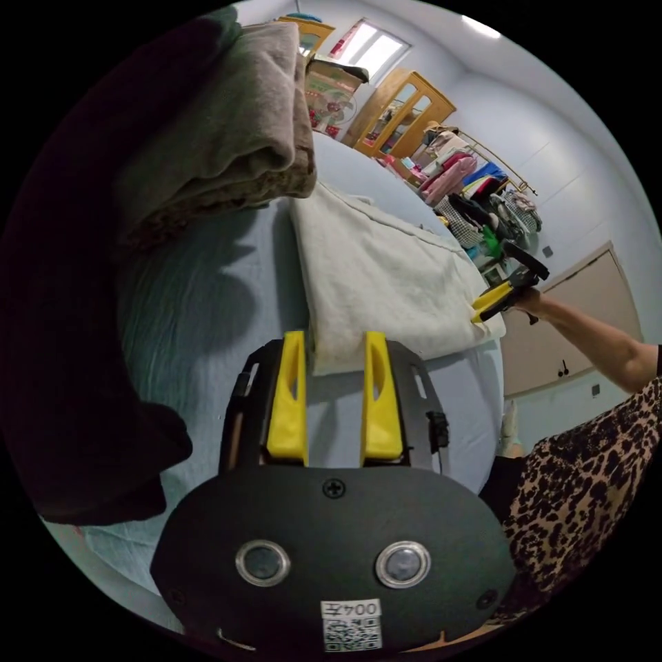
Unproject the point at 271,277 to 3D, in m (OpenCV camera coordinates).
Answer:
(-0.067, -0.064, 0.198)

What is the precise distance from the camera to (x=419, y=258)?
0.327 metres

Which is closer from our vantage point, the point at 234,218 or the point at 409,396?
the point at 409,396

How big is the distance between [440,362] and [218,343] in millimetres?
300

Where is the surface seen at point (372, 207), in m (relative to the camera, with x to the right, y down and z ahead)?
(0.081, -0.267, 0.343)

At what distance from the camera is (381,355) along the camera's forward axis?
100mm

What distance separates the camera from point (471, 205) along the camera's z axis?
105.5 centimetres

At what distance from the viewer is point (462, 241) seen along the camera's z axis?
1.273 metres

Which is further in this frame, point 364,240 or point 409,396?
point 364,240

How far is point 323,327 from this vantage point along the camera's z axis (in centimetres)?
16.7

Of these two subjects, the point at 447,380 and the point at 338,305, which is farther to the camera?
the point at 447,380

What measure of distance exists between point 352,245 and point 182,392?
260 mm

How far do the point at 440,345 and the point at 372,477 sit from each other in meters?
0.255

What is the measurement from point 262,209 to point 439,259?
365 millimetres

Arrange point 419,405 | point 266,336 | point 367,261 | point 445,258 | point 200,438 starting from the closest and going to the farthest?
point 419,405
point 200,438
point 266,336
point 367,261
point 445,258

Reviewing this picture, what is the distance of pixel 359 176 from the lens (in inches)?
17.13

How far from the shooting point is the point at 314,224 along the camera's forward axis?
22.1 centimetres

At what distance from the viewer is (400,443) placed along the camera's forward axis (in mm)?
63

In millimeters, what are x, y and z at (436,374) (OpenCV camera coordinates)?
(156, 57, 263)

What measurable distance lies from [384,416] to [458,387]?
0.947 ft

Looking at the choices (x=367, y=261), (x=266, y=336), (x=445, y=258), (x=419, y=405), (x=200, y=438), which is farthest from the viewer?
(x=445, y=258)

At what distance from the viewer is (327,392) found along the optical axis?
181 mm

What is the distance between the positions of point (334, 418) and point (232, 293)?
155 mm
